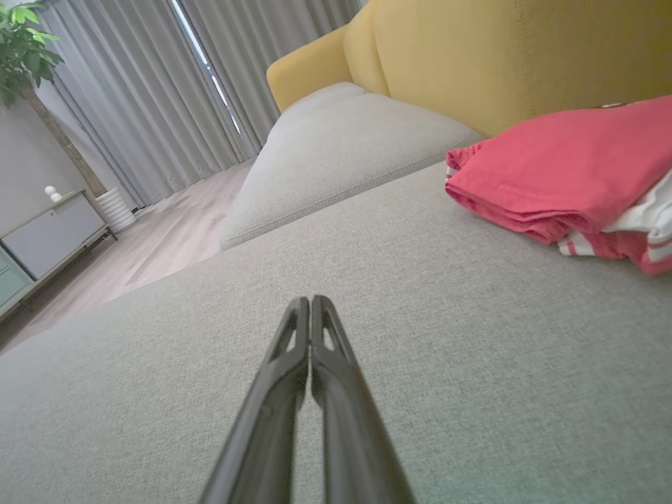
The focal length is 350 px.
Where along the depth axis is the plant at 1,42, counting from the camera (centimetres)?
Looks like 226.8 cm.
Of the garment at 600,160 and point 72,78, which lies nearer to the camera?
The nearer one is the garment at 600,160.
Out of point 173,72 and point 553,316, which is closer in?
That would be point 553,316.
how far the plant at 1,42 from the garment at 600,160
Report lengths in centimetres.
Close to 358.2 cm.
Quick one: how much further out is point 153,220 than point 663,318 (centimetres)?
Close to 273.0 cm.
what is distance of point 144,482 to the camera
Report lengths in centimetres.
The depth is 19.0 cm.
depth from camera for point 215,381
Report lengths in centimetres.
Close to 23.6 cm.
